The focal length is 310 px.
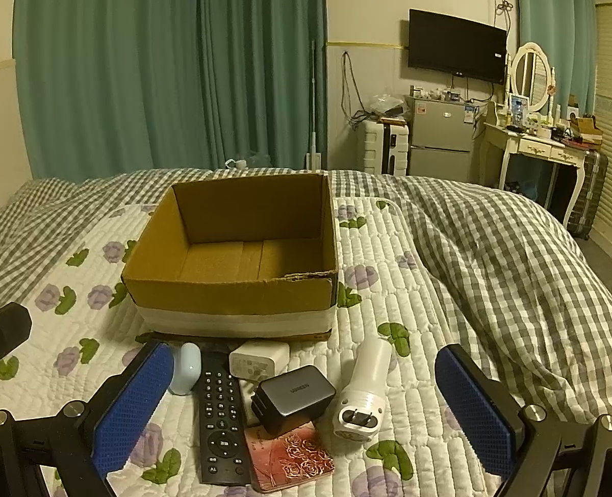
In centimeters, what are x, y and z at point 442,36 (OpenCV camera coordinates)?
(89.7, -139.9, 158.3)

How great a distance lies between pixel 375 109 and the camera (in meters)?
1.659

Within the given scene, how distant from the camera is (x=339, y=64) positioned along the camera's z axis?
1871 mm

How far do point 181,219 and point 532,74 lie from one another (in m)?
2.401

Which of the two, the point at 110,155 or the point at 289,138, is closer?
the point at 110,155

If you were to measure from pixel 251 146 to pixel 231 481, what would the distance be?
2.297 m

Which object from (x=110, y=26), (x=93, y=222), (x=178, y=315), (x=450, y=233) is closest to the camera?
(x=178, y=315)

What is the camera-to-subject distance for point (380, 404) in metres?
0.234

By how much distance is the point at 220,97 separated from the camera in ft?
6.786

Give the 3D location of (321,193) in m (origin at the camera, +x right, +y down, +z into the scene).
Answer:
(0.021, -0.074, 0.421)

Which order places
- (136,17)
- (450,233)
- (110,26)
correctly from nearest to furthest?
(450,233) < (110,26) < (136,17)

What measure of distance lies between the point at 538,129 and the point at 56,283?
2366mm

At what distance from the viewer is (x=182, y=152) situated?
1.864 m

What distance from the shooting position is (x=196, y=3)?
5.486 feet

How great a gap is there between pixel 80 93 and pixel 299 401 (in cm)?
139.6

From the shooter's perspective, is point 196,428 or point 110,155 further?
point 110,155

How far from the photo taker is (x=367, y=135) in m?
1.690

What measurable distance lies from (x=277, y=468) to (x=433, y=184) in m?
0.562

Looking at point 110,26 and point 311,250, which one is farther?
point 110,26

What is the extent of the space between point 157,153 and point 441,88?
186.2cm

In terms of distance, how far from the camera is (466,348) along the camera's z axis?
0.274 meters

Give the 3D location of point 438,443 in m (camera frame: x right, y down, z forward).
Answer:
(0.113, 0.166, 0.213)

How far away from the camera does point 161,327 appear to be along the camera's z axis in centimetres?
31.4
